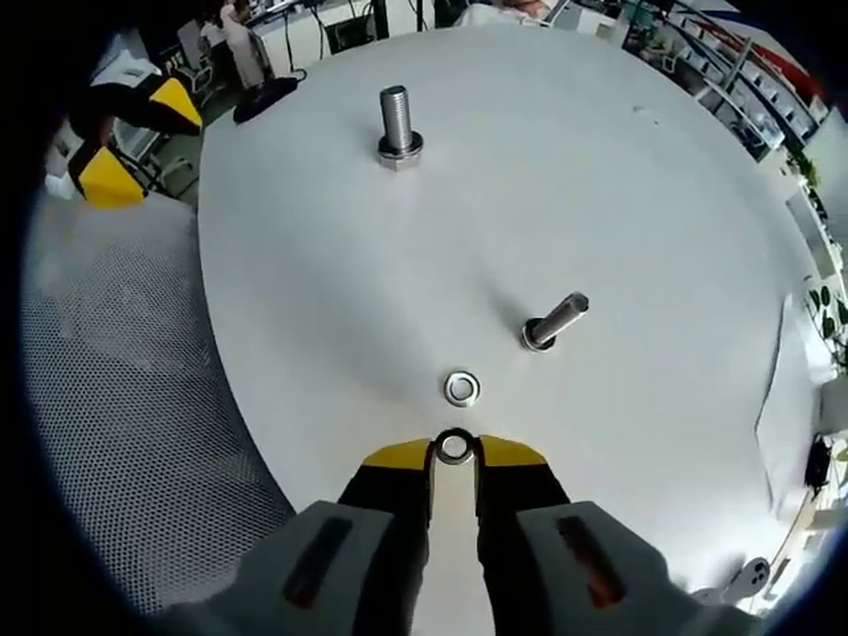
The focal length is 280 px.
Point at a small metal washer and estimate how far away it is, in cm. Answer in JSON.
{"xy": [457, 378], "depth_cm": 14.9}
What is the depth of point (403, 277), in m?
0.168
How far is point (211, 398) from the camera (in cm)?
14.1
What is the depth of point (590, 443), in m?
0.136
